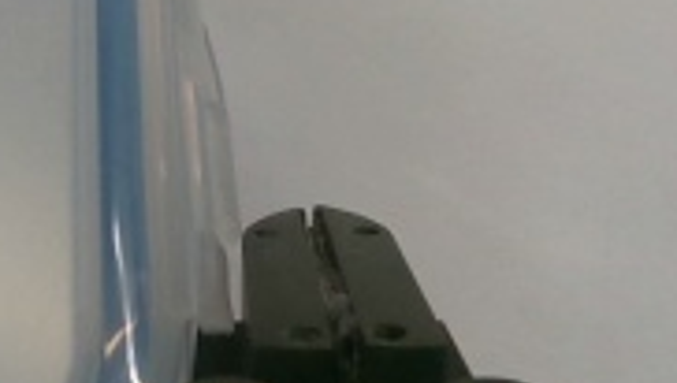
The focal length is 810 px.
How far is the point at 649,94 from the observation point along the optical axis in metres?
0.19

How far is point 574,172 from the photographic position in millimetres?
183

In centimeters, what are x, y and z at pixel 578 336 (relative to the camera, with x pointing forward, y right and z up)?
(16.4, 4.7, -2.9)

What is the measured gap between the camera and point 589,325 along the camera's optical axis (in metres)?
0.17

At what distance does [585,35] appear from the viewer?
0.661ft

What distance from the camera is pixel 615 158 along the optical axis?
0.18 meters

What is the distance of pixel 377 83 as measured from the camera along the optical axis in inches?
7.54

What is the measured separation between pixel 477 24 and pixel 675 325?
0.269 ft

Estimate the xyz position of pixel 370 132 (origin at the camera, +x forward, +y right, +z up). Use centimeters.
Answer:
(18.5, 0.7, 1.3)

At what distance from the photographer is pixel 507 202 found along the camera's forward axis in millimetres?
178

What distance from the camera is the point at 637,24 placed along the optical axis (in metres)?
0.20

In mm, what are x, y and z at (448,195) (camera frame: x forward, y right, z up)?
(178, 23, -1)

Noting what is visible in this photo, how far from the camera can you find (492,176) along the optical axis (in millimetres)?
181
